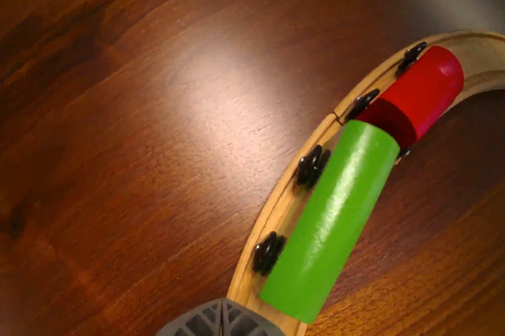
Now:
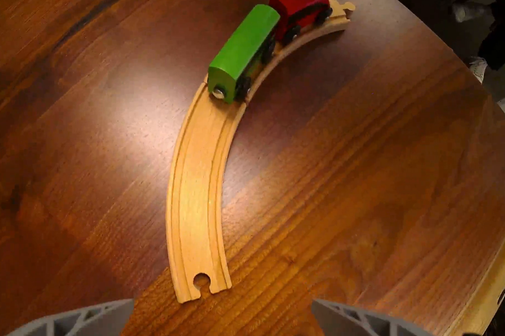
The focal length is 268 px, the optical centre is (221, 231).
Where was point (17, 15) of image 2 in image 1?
out of view
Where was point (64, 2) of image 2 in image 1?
out of view
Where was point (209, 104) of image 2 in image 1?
hidden
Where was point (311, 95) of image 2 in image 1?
[474, 176]
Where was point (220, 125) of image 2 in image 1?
hidden
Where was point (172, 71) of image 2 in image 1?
[287, 78]
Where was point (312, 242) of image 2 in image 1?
out of view
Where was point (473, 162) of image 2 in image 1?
out of view
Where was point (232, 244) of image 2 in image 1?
out of view
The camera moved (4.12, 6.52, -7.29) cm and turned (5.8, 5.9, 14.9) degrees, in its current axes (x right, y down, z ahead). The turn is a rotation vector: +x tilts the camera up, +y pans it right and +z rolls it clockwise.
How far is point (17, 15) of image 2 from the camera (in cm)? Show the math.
In image 1: out of view, so can't triangulate
Estimated depth ≈ 21.2 cm
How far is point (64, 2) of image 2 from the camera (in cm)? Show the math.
In image 1: out of view, so can't triangulate
Estimated depth ≈ 21.6 cm
